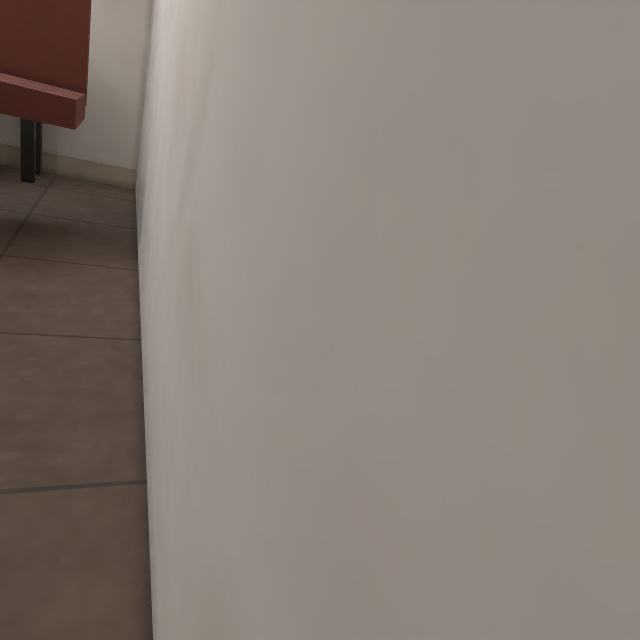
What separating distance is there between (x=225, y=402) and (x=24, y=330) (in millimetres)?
1124

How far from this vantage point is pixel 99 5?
2481 mm

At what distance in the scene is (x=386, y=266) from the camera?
0.524ft

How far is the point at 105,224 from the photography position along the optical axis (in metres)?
2.170

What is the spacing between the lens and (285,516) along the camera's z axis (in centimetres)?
22.7

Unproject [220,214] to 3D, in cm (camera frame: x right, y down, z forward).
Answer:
(-9.4, -9.9, 42.7)

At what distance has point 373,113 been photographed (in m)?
0.176

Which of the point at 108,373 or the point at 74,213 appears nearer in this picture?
the point at 108,373

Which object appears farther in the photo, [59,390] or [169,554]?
[59,390]

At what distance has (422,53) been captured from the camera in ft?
0.490

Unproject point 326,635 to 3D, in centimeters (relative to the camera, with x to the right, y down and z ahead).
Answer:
(0.3, 12.5, 18.0)

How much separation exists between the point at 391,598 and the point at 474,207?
0.122m

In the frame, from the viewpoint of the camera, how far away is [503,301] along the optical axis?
0.364 ft

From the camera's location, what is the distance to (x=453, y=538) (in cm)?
12.0

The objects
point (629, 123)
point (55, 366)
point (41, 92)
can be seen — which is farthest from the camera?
point (41, 92)

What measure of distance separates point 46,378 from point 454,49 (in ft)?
3.860

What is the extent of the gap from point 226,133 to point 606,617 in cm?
43.9

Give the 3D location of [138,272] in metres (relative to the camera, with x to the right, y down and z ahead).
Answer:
(-0.705, -0.184, 1.759)

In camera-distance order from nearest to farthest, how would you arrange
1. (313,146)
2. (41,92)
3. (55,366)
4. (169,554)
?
(313,146) → (169,554) → (55,366) → (41,92)

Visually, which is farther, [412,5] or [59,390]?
[59,390]

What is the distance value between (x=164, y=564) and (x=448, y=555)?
58.0 centimetres

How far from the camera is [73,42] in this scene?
1.817m
